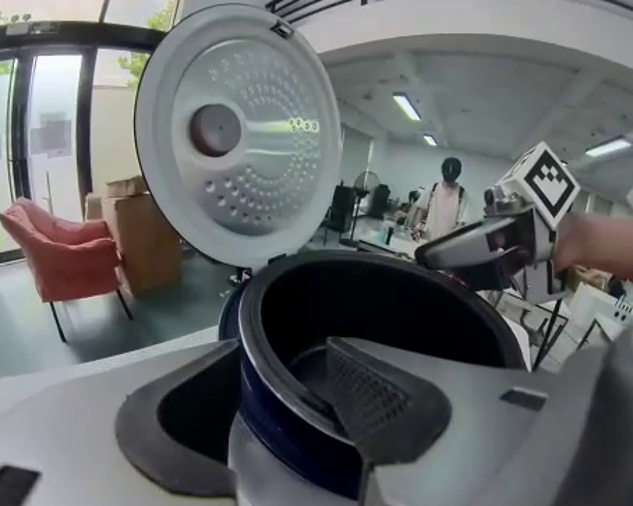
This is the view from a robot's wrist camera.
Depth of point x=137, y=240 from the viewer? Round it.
~47 in

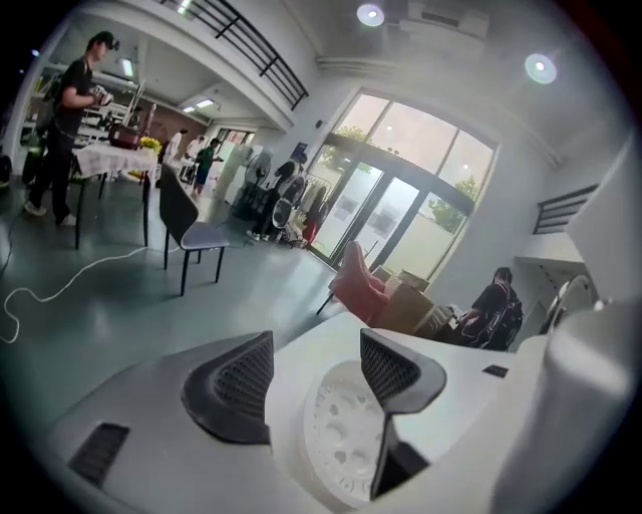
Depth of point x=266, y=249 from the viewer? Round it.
~93 in

